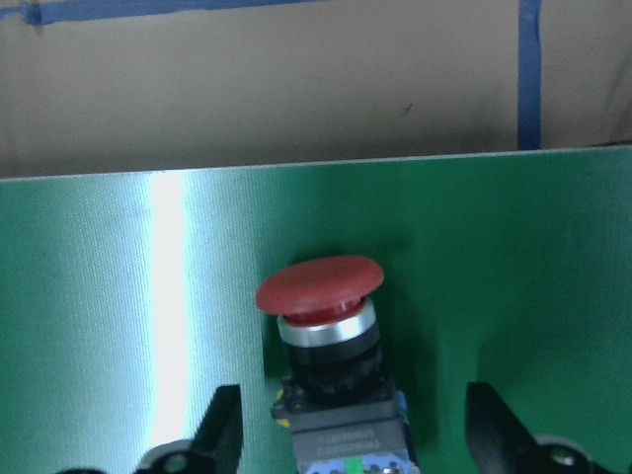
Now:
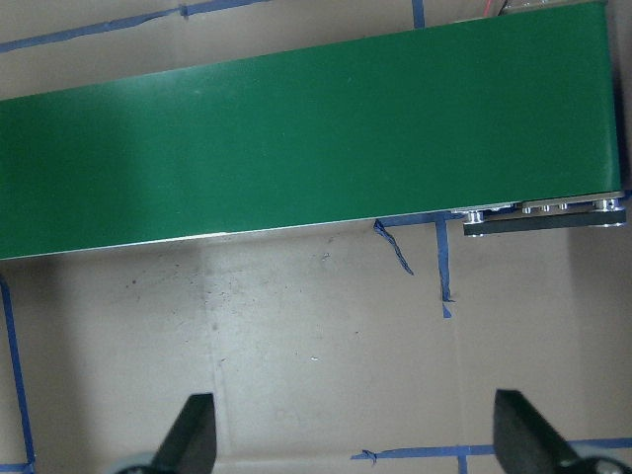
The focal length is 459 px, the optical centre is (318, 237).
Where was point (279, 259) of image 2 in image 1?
out of view
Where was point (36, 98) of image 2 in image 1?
out of view
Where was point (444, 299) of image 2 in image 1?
out of view
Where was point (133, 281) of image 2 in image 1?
out of view
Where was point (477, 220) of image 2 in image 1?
out of view
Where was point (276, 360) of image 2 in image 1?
out of view
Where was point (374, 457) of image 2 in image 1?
out of view
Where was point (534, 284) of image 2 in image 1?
out of view
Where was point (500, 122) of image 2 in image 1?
out of view
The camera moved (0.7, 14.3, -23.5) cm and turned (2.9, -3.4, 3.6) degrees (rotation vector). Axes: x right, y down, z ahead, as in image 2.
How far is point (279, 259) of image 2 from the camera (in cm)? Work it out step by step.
In image 1: out of view, so can't triangulate
Depth ~ 47.9 cm
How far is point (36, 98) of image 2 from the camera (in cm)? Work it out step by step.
In image 1: out of view, so can't triangulate
Depth ~ 42.9 cm
